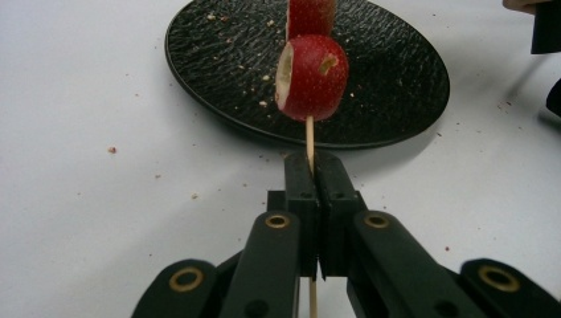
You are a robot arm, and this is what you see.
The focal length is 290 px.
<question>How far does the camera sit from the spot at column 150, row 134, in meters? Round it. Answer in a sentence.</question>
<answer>In this image, the depth of the spot at column 150, row 134 is roughly 0.17m.</answer>
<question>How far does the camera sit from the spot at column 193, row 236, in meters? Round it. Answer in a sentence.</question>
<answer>In this image, the depth of the spot at column 193, row 236 is roughly 0.14m.</answer>
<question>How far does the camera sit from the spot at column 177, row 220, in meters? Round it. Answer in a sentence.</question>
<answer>In this image, the depth of the spot at column 177, row 220 is roughly 0.14m.</answer>
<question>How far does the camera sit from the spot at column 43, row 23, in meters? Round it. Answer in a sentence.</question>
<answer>In this image, the depth of the spot at column 43, row 23 is roughly 0.23m.</answer>
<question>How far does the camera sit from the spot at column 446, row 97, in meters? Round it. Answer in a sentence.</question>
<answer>In this image, the depth of the spot at column 446, row 97 is roughly 0.19m.</answer>
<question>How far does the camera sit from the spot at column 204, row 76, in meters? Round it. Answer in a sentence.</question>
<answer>In this image, the depth of the spot at column 204, row 76 is roughly 0.18m.</answer>
